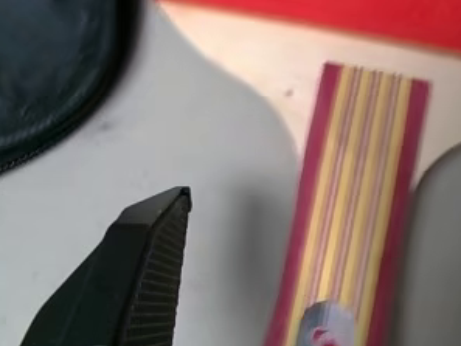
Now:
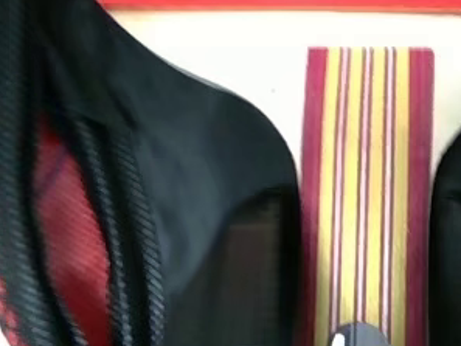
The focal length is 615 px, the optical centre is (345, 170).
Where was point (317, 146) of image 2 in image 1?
moved
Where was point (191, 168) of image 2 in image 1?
out of view
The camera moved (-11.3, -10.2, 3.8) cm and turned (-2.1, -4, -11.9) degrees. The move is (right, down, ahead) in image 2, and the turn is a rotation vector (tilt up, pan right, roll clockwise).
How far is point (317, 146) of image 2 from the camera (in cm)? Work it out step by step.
In image 1: it moved, so can't triangulate
Estimated depth: about 12.8 cm
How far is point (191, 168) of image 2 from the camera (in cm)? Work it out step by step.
In image 1: out of view, so can't triangulate
Estimated depth: about 12.6 cm
